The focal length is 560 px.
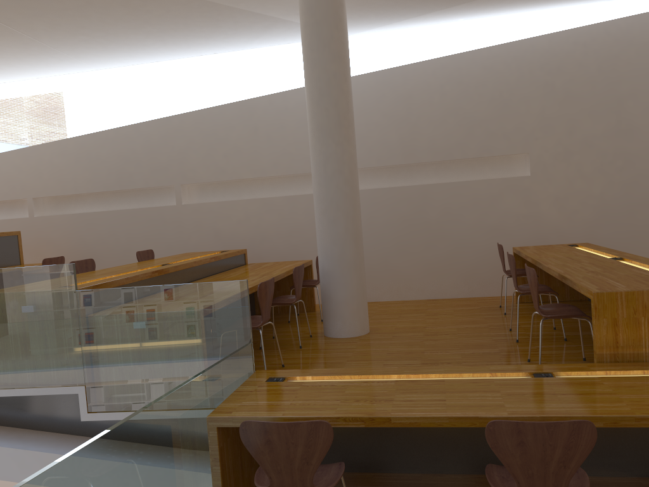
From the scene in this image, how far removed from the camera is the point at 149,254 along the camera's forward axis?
6.56 meters

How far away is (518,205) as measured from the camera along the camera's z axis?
651cm

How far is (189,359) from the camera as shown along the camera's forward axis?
342 centimetres

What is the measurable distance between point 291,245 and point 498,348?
336 centimetres

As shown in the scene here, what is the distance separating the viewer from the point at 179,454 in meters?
2.51

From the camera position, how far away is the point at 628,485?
2883 mm

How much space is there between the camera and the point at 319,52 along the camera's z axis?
493 centimetres

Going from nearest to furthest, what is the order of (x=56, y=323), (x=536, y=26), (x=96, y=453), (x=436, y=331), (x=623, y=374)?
(x=96, y=453)
(x=623, y=374)
(x=56, y=323)
(x=436, y=331)
(x=536, y=26)

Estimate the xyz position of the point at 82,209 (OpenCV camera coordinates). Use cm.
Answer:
(-338, -47, 784)

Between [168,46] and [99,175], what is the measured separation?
200 cm

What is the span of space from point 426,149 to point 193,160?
2957mm

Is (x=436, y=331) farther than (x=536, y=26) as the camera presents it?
No

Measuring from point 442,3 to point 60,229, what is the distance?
5659 mm

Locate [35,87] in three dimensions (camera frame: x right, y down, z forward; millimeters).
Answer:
(-3985, -2152, 7742)

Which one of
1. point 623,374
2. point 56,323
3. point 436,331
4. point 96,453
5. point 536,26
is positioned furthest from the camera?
point 536,26

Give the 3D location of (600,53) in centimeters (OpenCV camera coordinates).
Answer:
(306, -210, 623)

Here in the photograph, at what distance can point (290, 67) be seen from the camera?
23.1 feet

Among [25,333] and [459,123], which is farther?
[459,123]

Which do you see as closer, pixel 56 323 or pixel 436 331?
pixel 56 323

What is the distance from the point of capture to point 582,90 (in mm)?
6296

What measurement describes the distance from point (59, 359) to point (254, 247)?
12.4 ft

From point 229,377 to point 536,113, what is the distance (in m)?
4.97

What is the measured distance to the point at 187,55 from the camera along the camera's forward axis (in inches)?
279
